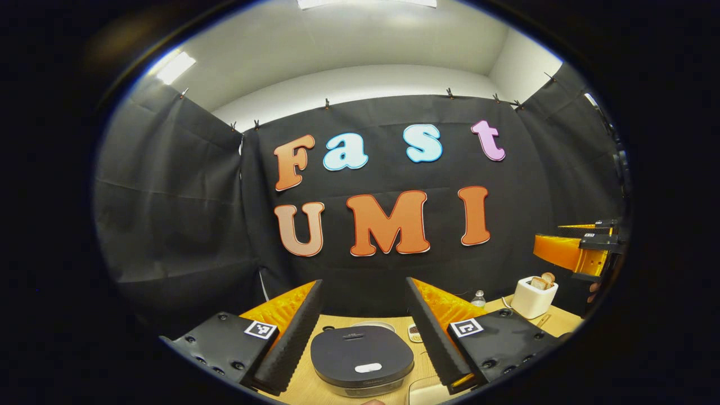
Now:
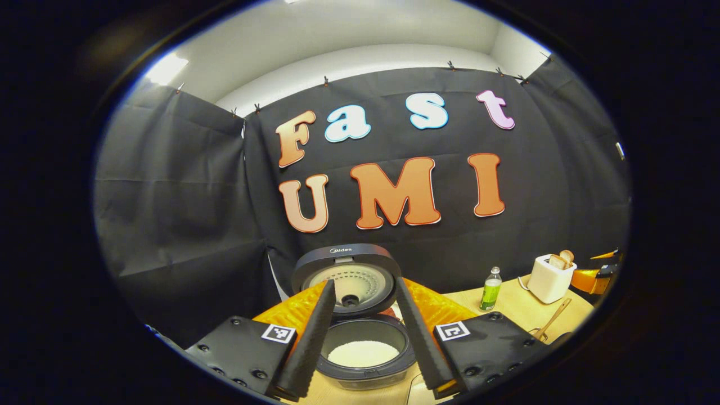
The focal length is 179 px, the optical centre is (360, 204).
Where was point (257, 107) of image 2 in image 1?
[257, 123]
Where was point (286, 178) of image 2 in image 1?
[282, 201]
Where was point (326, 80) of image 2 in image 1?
[327, 102]
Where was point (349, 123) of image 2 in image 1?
[347, 152]
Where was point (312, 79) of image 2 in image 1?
[313, 99]
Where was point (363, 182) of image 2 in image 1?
[358, 212]
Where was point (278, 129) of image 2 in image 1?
[276, 151]
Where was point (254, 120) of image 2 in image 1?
[252, 137]
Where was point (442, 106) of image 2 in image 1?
[437, 138]
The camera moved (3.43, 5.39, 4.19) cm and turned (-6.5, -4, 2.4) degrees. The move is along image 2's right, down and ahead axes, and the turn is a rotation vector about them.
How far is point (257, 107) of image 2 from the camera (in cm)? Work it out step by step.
In image 1: (257, 123)
Lens distortion: too large to triangulate
Depth by eye ≈ 103.1 cm
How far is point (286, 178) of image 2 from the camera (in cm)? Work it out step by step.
In image 1: (282, 201)
Lens distortion: small
Corrected for the turn = (282, 201) rotated by (6.5, 4, -2.4) degrees = (295, 184)
Shift in x = 295 - 286 = 9 px, too small to triangulate
Depth by eye ≈ 93.4 cm
